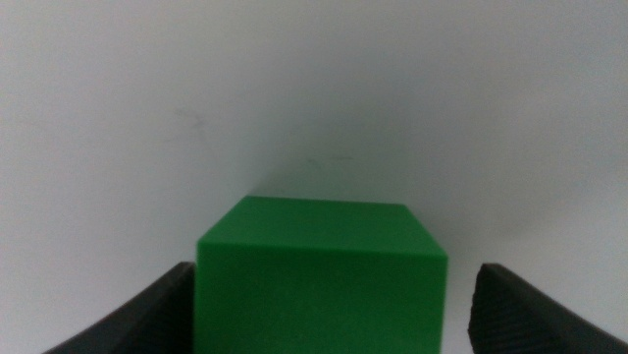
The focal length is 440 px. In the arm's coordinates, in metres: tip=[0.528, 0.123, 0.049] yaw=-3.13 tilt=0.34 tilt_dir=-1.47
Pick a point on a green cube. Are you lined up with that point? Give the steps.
Green cube: at (323, 275)
Spot straight below the gripper: (334, 299)
Gap right in the picture ~ -0.003 m
Gap up in the picture ~ 0.013 m
Picture right, in the arm's axes = (cos(yaw), sin(yaw)) = (cos(-3.13), sin(-3.13)) = (-1.000, -0.012)
Picture up, in the arm's axes = (-sin(yaw), cos(yaw)) = (0.012, -1.000)
Move = gap right * picture right + gap up * picture up = -0.003 * (-1.000, -0.012) + 0.013 * (0.012, -1.000) = (0.003, -0.013) m
Target = tip + move = (0.528, 0.123) + (0.003, -0.013) = (0.531, 0.110) m
Length of the move = sqrt(0.003**2 + (-0.013)**2) = 0.013 m
Lined up (within 0.02 m)? 0.013 < 0.02, so yes
